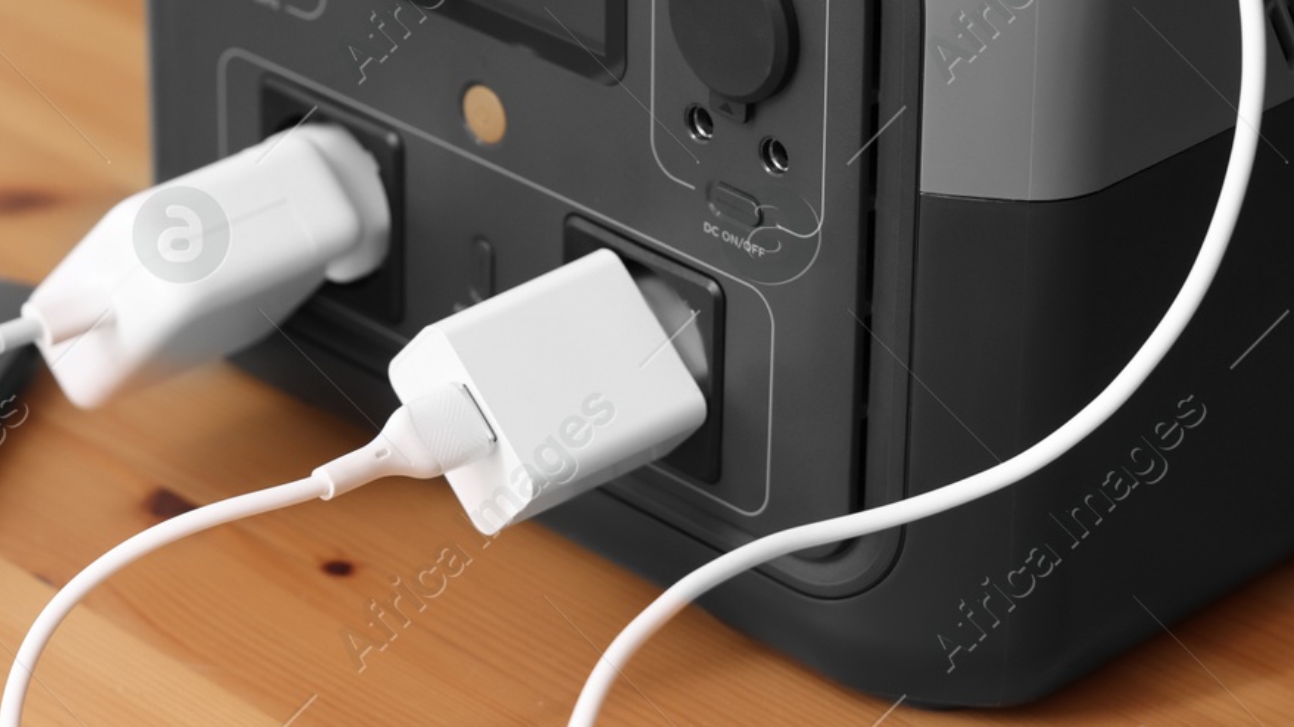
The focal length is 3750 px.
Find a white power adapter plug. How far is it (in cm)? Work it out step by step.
Position in the image: (209, 259)
Endpoints: (44, 353), (374, 169)
Span in the image = √((374 − 44)² + (353 − 169)²) = 378 px
Real span ≈ 7.7 cm
Distance from the camera = focal length × real span / span in the image = 3750 × 7.7 / 378 = 76.4 cm
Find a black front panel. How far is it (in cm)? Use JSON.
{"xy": [542, 68], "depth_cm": 73.3}
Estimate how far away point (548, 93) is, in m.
0.733
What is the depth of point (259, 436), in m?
0.801
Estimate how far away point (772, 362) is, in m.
0.706
